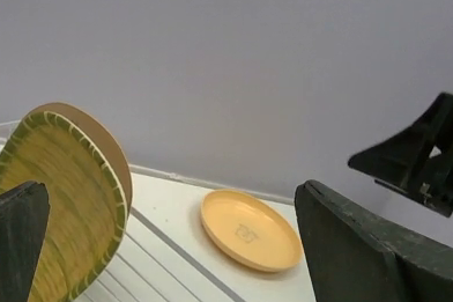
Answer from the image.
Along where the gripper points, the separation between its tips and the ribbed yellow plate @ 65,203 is 0.16 m.
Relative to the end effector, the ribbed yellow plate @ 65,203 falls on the left.
